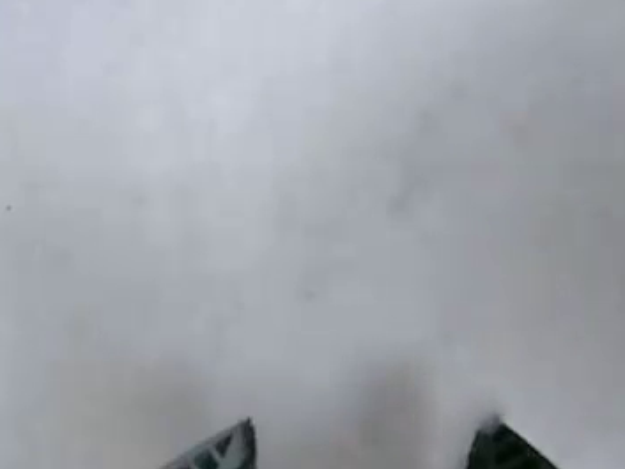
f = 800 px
Q: Could you work out the distance between the spot at pixel (x=482, y=98) and the spot at pixel (x=167, y=383) (centimetres)?
A: 8.2
Q: The spot at pixel (x=450, y=446) is how far from the camera (centimetres)?
A: 13.6
Q: What's the camera depth reading for the spot at pixel (x=482, y=98) (centimetres)?
A: 15.4
Q: I want the one farther from the camera, the spot at pixel (x=167, y=383) or the spot at pixel (x=77, y=121).
A: spot at pixel (x=77, y=121)
Q: Farther one, the spot at pixel (x=18, y=225) or the spot at pixel (x=351, y=351)?
A: spot at pixel (x=18, y=225)
Q: Compute the depth of the spot at pixel (x=208, y=330) in camera coordinates. Report lengths in centimetres.
A: 15.6
